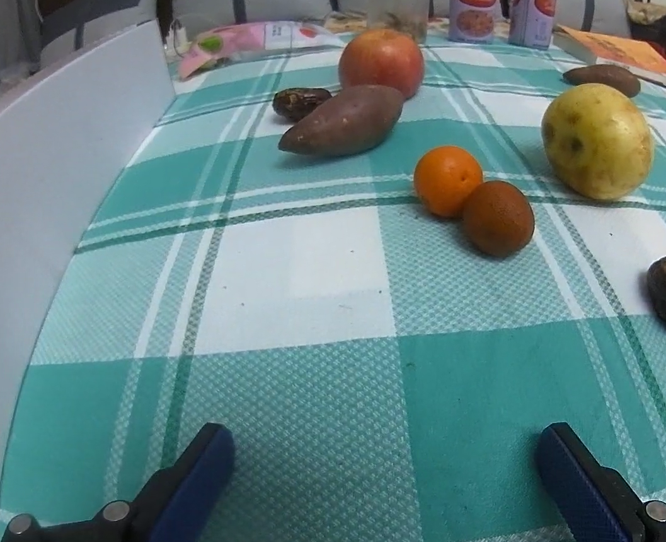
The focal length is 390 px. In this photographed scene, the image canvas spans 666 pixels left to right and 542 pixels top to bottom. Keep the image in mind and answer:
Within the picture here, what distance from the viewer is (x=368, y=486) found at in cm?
9.7

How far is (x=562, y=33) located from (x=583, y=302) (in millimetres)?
593

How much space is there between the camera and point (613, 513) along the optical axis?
0.054 meters

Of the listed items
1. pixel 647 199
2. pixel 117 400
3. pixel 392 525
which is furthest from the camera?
pixel 647 199

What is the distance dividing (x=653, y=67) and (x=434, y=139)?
0.525m

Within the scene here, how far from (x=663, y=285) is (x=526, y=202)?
0.070m

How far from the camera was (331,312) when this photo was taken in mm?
144

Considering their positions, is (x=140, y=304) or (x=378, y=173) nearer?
(x=140, y=304)

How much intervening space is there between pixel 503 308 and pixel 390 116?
0.140 meters

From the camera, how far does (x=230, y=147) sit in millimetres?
257

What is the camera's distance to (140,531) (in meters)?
0.061

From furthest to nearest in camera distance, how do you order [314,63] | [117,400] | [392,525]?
1. [314,63]
2. [117,400]
3. [392,525]

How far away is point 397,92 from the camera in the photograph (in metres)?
0.229

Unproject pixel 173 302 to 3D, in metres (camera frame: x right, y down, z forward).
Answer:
(-0.069, 0.012, 0.159)

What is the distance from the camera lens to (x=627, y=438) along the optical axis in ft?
0.297

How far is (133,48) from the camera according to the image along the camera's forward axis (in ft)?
0.884

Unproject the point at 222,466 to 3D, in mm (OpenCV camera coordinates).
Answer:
(-34, 55, 99)

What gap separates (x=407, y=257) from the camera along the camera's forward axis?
0.524 ft

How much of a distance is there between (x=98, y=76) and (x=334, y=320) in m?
0.254

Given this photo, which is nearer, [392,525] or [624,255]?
[392,525]

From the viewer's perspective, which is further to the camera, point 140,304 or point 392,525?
point 140,304

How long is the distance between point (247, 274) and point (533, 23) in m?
0.543

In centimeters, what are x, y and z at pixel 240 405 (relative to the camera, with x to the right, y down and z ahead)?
(-3.2, 4.3, 12.1)
